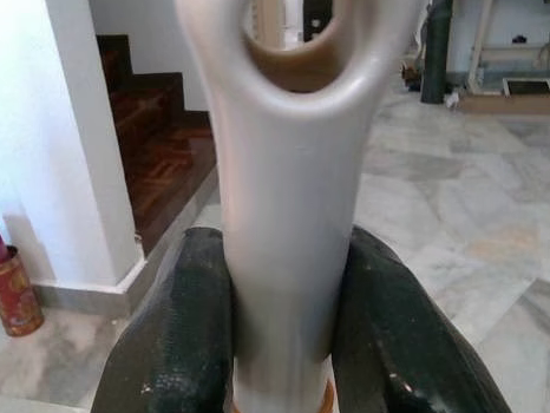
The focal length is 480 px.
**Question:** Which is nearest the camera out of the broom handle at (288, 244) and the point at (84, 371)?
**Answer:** The broom handle at (288, 244).

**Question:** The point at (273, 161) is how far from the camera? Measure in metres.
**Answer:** 0.062 m.

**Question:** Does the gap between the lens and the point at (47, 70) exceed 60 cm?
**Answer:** Yep.

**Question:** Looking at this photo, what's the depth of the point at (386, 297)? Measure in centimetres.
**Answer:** 7.0 cm.

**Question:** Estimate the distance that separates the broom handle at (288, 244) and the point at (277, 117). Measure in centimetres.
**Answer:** 1.9 cm.

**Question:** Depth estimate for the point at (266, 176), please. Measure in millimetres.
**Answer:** 63 mm.

